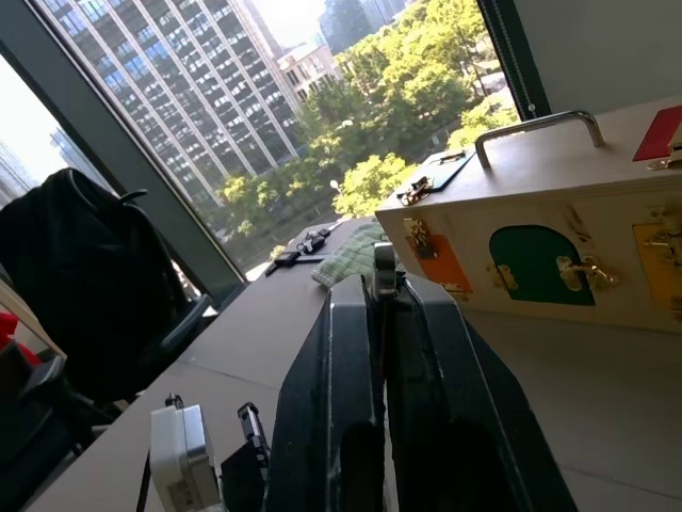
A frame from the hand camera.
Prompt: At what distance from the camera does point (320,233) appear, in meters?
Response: 0.773 meters

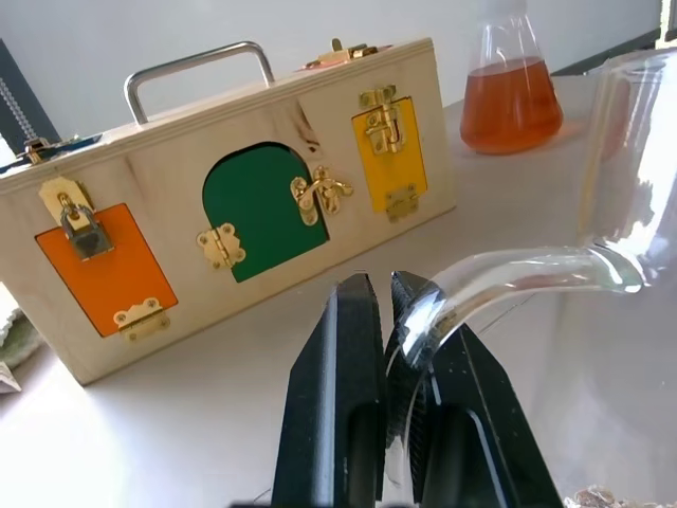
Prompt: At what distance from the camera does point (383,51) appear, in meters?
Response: 0.266 meters

